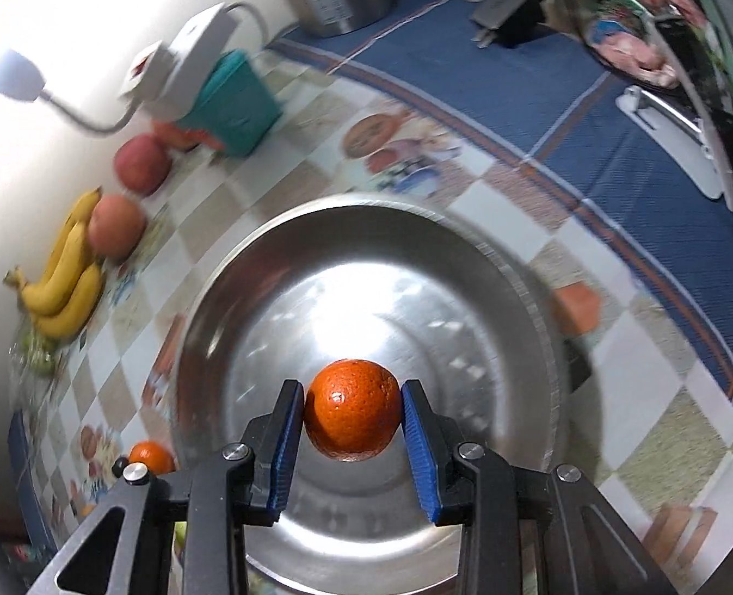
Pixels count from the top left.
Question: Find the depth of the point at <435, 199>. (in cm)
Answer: 20.8cm.

